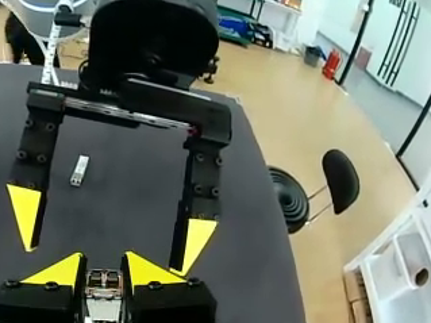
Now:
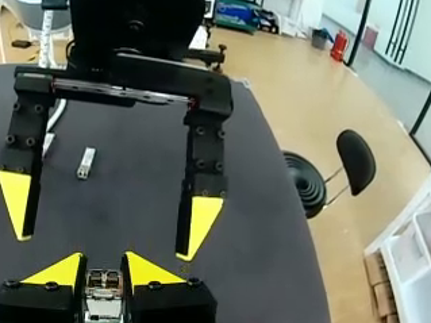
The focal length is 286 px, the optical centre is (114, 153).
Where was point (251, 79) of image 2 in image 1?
[243, 95]
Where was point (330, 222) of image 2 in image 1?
[311, 238]
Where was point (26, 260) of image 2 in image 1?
[24, 259]
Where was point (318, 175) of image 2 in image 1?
[302, 191]
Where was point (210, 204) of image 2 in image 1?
[204, 226]
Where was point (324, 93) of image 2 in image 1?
[313, 111]
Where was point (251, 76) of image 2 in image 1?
[243, 91]
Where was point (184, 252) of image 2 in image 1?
[178, 267]
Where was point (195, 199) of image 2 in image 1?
[191, 221]
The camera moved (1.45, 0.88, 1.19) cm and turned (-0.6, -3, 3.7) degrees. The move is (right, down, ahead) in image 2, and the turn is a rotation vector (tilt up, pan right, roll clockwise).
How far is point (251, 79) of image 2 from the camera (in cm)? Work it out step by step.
Same point in image 1: (243, 95)
Lens distortion: too large to triangulate
Depth by eye ≈ 225.9 cm
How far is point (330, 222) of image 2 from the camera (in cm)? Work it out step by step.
Same point in image 1: (311, 238)
Lens distortion: too large to triangulate
Depth by eye ≈ 117.5 cm
